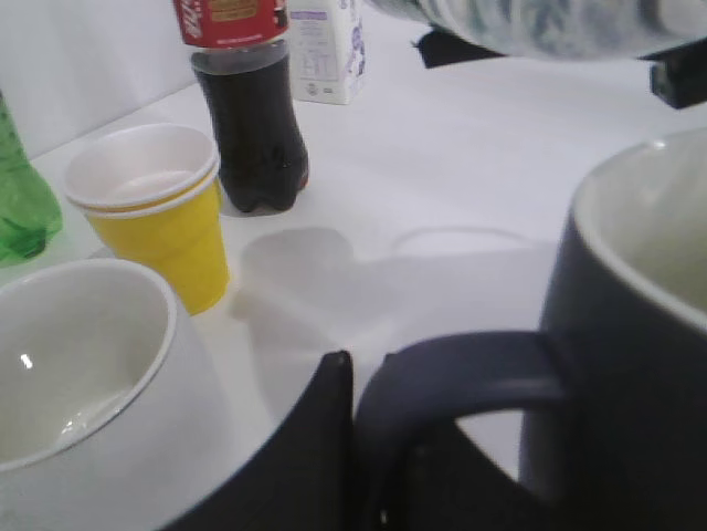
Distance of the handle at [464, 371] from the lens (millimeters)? That's 79 mm.
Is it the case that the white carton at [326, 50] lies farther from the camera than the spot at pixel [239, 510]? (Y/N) Y.
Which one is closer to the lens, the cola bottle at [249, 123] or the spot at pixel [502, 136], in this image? Closer: the cola bottle at [249, 123]
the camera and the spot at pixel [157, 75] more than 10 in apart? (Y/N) Y.
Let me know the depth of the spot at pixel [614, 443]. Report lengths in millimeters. It's roughly 74 mm from the lens.
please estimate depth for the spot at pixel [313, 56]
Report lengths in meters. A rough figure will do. It's roughly 0.48 m from the lens.
